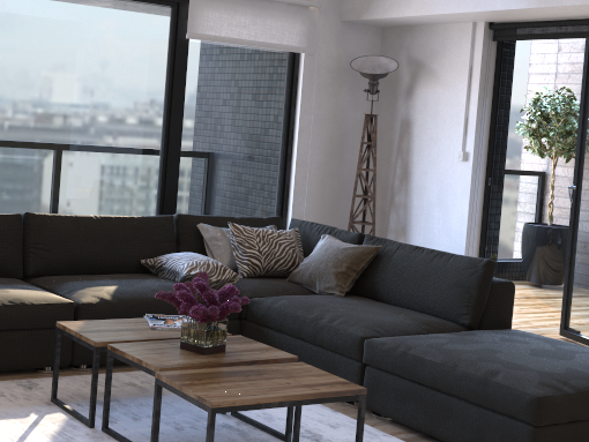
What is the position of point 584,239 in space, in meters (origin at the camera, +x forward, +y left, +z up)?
(7.07, -1.95, -0.12)

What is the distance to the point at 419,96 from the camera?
23.4 ft

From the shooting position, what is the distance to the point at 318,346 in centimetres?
503

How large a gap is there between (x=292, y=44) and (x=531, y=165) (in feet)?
14.0

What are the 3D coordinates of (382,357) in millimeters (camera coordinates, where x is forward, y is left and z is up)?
(4617, -387, -600)

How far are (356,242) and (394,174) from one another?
1500mm

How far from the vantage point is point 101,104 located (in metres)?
6.29

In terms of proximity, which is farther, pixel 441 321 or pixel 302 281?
pixel 302 281

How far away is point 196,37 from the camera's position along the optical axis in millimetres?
6528

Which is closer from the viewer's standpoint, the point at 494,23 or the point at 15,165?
the point at 15,165

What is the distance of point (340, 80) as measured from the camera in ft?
23.9

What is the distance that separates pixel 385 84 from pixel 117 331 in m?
3.72

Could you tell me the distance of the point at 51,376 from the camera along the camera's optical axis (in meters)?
4.85

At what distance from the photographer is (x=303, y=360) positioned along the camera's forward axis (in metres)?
5.09

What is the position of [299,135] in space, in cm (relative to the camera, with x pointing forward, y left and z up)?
(713, -4, 60)

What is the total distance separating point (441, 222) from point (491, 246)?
0.36 m

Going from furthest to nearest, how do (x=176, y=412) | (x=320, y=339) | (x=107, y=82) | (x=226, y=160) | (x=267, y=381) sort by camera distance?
1. (x=226, y=160)
2. (x=107, y=82)
3. (x=320, y=339)
4. (x=176, y=412)
5. (x=267, y=381)

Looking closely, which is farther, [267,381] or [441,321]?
[441,321]

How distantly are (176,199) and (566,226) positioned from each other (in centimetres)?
465

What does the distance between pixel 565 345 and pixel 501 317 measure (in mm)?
513

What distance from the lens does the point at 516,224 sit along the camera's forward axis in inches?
402

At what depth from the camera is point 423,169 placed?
7.12m

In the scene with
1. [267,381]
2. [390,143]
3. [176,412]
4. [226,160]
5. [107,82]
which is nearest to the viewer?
[267,381]
